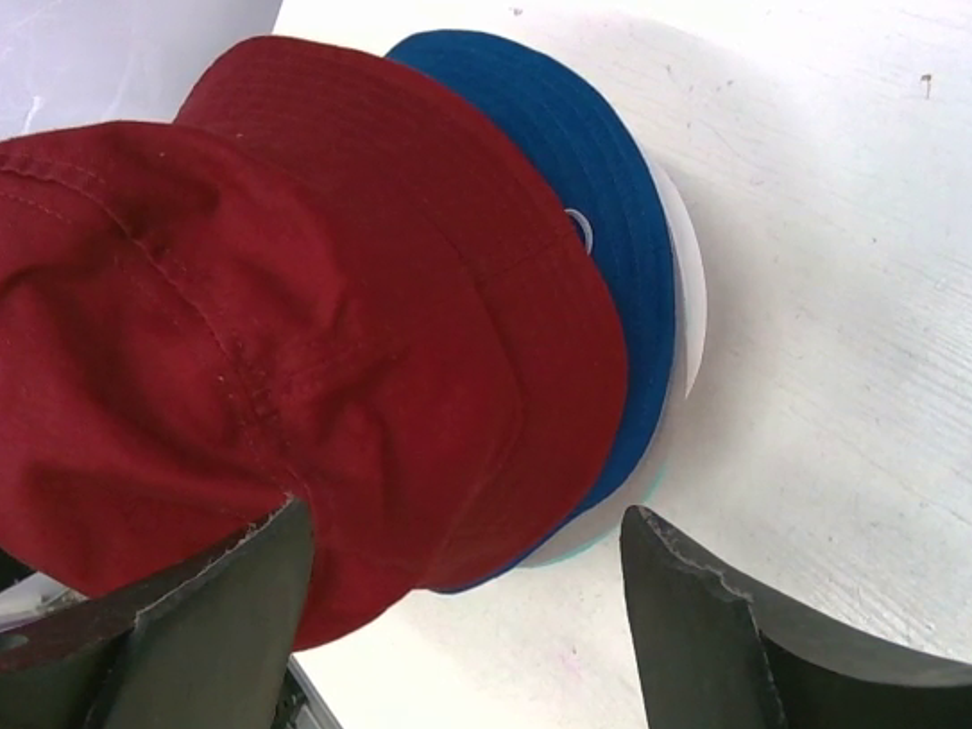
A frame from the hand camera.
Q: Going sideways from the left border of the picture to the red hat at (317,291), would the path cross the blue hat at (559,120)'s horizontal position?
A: no
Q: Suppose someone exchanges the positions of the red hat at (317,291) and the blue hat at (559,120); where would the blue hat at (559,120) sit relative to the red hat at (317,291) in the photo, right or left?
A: left
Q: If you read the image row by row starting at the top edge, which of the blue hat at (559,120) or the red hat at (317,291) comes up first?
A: the blue hat
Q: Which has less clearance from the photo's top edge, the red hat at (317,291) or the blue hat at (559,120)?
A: the blue hat
